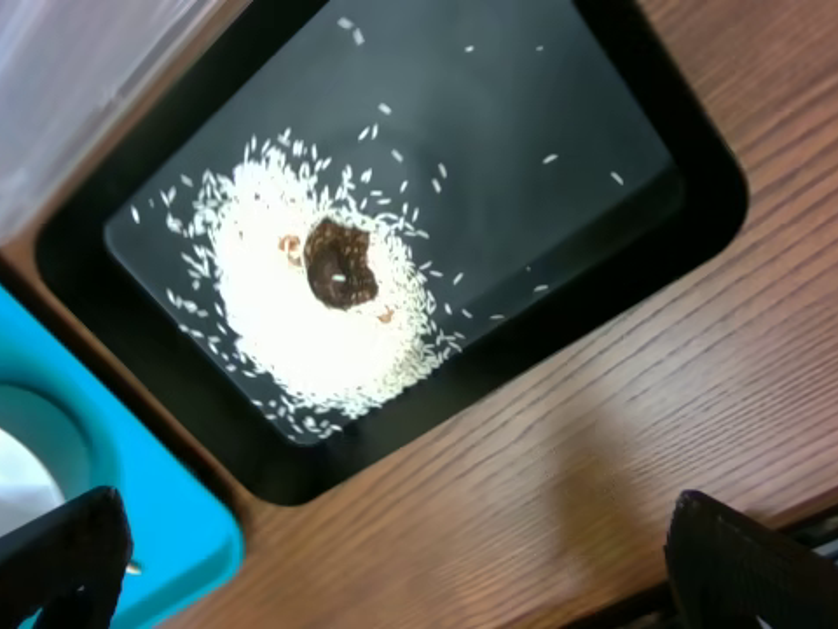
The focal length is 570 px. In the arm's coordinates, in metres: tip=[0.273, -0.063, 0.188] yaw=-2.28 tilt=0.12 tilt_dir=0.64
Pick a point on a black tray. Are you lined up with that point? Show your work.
Black tray: pixel (627, 235)
Spot straight below the gripper: (446, 229)
Error right in the image ≈ 0.083 m
Error up in the image ≈ 0.000 m
Image right, in the arm's axes = (cos(yaw), sin(yaw)) = (cos(-2.28), sin(-2.28)) = (-0.651, -0.759)
Image up, in the arm's axes = (-sin(yaw), cos(yaw)) = (0.759, -0.651)
Move = error right × image right + error up × image up = 0.083 × (-0.651, -0.759) + 0.000 × (0.759, -0.651) = (-0.054, -0.063) m
New position = tip + move = (0.273, -0.063) + (-0.054, -0.063) = (0.219, -0.126) m
Length of the move = √((-0.054)² + (-0.063)²) = 0.083 m
Lined up (within 0.02 m)? 0.083 ≥ 0.02, so no
